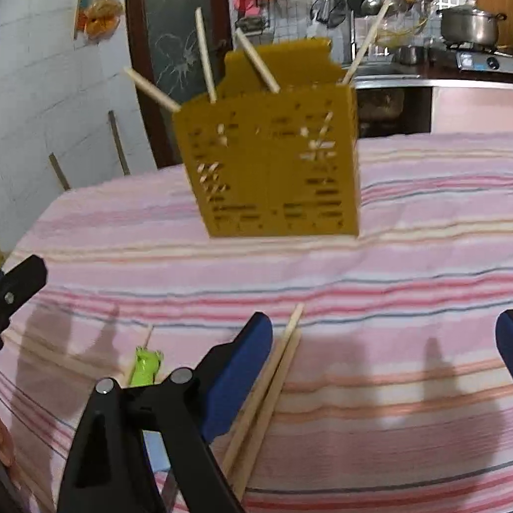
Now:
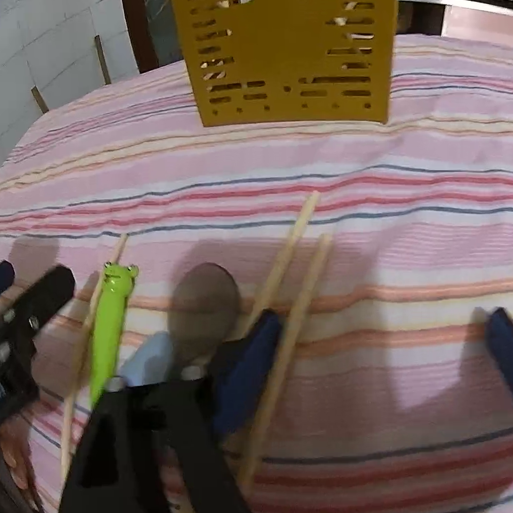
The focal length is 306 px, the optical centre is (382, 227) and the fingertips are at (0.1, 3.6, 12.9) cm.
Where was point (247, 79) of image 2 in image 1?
[242, 203]
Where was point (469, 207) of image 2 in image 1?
[414, 311]
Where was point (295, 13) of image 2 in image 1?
[275, 151]
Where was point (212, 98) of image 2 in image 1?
[216, 216]
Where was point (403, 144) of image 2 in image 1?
[366, 259]
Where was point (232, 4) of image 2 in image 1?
[225, 141]
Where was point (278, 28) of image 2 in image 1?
[263, 163]
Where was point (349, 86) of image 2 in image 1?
[324, 209]
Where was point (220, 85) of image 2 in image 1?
[220, 206]
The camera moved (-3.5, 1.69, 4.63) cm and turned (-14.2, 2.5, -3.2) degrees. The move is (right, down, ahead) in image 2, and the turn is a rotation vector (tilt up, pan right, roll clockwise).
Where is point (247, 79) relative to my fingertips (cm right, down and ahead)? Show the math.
Match in image 1: (242, 203)
Lens distortion: too large to triangulate
Depth by eye ≈ 18.2 cm
Right of the camera ≈ -9.5 cm
Down from the camera ≈ -10.4 cm
From the fingertips = (right, down, depth) − fingertips = (-9.5, -10.4, 18.2) − (0.1, 3.6, 12.9) = (-9.6, -14.0, 5.3) cm
Would closing now pinch that exact spot? no
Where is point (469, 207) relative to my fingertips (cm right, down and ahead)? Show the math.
Match in image 1: (414, 311)
Lens distortion: small
With the camera's turn undone = (414, 311) rotated by (14.2, -2.5, 3.2) degrees = (397, 234)
Shift in x = 397 − 469 = -72 px
Pixels from centre = 397 − 382 = 15 px
Depth = (focal length × move right − pixels from centre × move ahead) ÷ shift = (306 × (-3.5) − 15 × 4.63) ÷ (-72) = (-1071 − 69.45) ÷ (-72) = -1140.45 ÷ (-72) = 15.8 cm
Right of the camera = (x − centre x) × depth ÷ focal length = (469 − 382) × 15.8 ÷ 306 = 4.5 cm
Down from the camera = (y − centre y) × depth ÷ focal length = (207 − 227) × 15.8 ÷ 306 = -1.0 cm
From the fingertips = (right, down, depth) − fingertips = (4.5, -1.0, 15.8) − (0.1, 3.6, 12.9) = (4.4, -4.6, 2.9) cm
Would closing now pinch that exact spot? no
